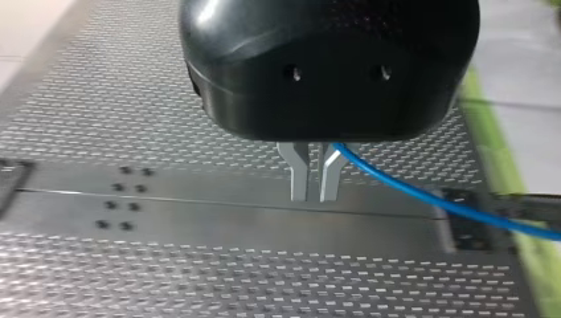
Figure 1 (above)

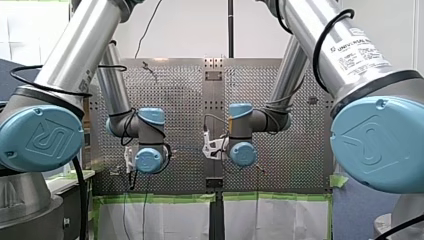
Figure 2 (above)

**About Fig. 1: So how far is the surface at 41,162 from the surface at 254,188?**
The surface at 41,162 and the surface at 254,188 sit about 303 mm from each other.

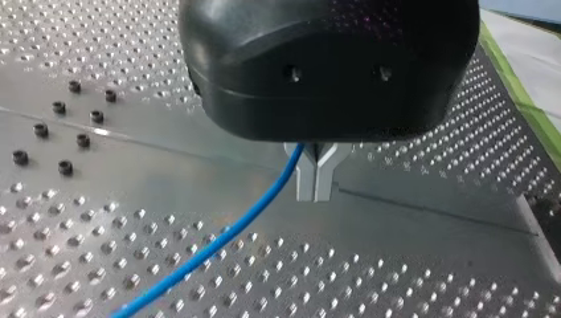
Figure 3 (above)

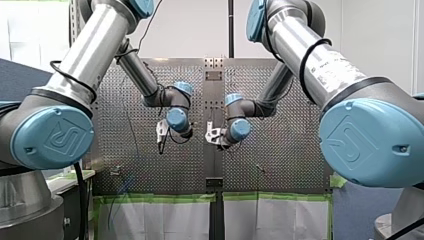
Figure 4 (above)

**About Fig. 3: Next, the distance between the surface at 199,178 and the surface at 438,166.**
The surface at 199,178 and the surface at 438,166 sit about 252 mm from each other.

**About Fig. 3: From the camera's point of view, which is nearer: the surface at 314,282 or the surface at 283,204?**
In the depth comparison of the surface at 314,282 and the surface at 283,204, the closer one is the surface at 314,282.

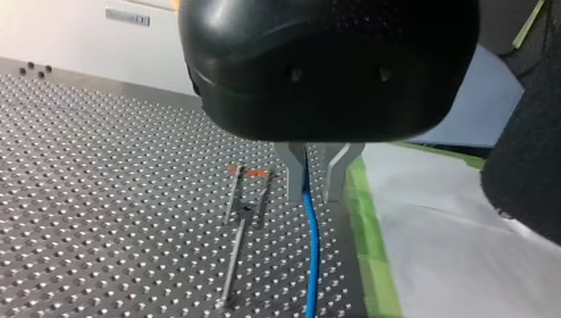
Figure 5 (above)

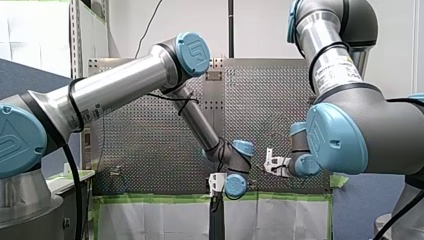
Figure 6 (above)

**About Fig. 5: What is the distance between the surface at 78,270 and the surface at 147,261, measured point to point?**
The distance from the surface at 78,270 to the surface at 147,261 is 64 mm.

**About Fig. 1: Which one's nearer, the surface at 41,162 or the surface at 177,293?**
Of the surface at 41,162 and the surface at 177,293, the camera is closer to the surface at 177,293.

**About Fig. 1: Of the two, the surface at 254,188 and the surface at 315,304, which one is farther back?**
Between the surface at 254,188 and the surface at 315,304, the one lying at greater depth is the surface at 254,188.

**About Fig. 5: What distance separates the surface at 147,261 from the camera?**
The estimated depth of the surface at 147,261 from the camera is 421 mm.

